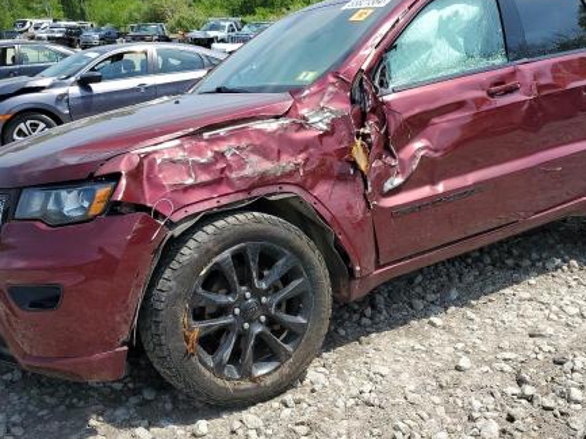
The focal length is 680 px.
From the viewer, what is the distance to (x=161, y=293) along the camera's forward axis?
269 centimetres

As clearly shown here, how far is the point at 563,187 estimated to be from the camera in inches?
153

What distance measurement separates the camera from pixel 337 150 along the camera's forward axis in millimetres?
3043

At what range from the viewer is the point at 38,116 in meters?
8.96

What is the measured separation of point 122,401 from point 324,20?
2.22 m

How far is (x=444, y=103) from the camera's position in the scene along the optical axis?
11.0ft

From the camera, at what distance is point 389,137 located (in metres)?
3.19

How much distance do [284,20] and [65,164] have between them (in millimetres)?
2003

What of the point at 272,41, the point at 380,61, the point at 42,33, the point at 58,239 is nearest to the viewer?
the point at 58,239

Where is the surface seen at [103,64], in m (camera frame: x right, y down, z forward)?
(-2.53, -2.08, 9.16)

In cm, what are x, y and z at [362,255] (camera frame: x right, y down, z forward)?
(32, 17, 315)

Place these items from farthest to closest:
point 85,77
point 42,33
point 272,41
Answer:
1. point 42,33
2. point 85,77
3. point 272,41

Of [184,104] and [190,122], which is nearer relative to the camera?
[190,122]

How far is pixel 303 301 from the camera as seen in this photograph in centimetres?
302

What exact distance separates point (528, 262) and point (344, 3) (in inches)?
80.2

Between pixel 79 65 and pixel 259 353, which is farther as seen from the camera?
pixel 79 65

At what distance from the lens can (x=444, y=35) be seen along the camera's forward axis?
351 cm

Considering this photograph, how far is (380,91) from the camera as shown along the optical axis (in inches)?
126

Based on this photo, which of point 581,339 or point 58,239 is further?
point 581,339

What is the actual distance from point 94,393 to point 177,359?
2.23ft

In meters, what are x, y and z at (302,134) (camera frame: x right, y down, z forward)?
(0.04, -0.37, 2.98)

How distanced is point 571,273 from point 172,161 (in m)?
2.73

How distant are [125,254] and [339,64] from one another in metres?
1.35
